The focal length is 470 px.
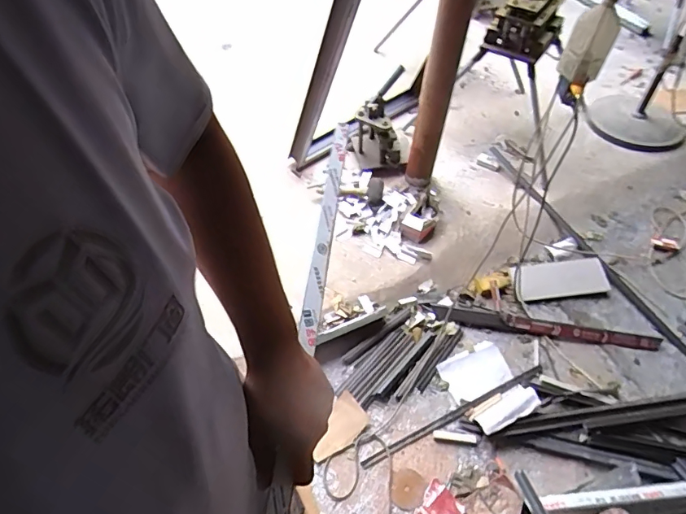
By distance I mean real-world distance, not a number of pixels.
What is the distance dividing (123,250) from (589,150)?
2329mm

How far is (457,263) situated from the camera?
1734 mm

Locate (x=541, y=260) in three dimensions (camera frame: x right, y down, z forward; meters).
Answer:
(0.753, 0.014, 1.796)

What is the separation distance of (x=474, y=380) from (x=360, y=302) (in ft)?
1.43

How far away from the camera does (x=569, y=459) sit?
1375 millimetres

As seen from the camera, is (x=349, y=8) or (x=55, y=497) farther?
(x=349, y=8)

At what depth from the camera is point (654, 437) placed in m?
1.41

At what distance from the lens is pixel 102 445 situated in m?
0.20

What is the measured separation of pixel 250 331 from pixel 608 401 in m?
1.41

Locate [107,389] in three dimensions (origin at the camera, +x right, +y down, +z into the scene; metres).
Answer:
(-0.097, 0.055, 0.195)

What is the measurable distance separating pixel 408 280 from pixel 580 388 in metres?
0.64

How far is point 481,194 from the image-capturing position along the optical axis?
6.498 ft

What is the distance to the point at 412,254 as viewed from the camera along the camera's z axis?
1.72 meters

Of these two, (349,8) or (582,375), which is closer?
(349,8)

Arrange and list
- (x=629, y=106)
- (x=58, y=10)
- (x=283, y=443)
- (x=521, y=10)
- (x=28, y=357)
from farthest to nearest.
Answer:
1. (x=629, y=106)
2. (x=521, y=10)
3. (x=283, y=443)
4. (x=58, y=10)
5. (x=28, y=357)

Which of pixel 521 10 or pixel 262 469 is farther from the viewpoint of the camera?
pixel 521 10

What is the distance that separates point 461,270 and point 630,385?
0.65 meters

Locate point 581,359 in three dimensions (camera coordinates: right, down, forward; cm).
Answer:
(79.2, 33.9, 157.5)

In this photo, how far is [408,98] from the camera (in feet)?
7.33

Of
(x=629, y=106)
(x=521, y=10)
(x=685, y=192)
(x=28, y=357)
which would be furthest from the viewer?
(x=629, y=106)

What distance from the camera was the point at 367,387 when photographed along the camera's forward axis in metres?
1.47

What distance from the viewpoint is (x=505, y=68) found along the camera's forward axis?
8.003 feet

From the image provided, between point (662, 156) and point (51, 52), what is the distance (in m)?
2.52
